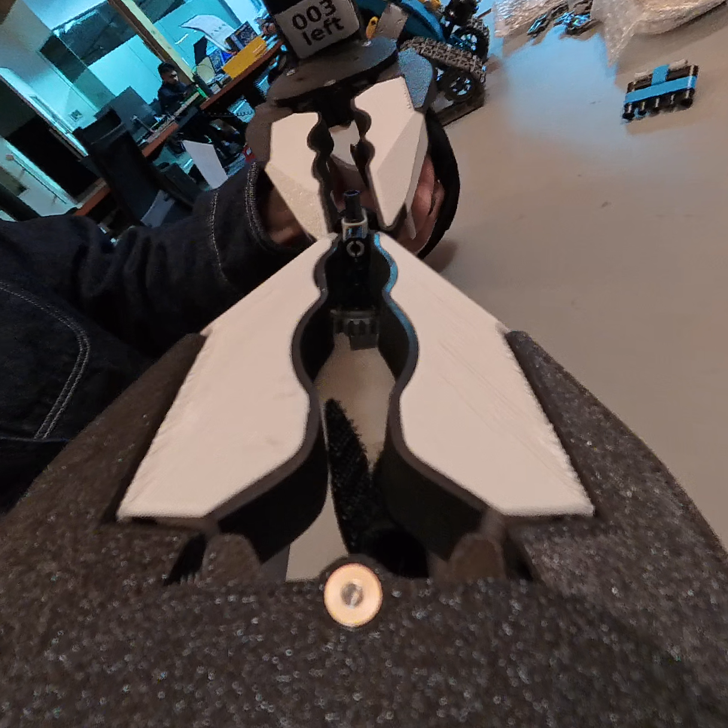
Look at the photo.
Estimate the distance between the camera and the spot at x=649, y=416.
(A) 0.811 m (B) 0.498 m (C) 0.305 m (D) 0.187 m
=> (D)
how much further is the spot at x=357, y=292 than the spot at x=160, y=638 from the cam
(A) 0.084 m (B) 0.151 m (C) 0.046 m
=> (A)
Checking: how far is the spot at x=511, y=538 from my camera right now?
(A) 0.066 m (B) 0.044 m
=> (A)
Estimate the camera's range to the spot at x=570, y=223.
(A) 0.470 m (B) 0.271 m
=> (B)
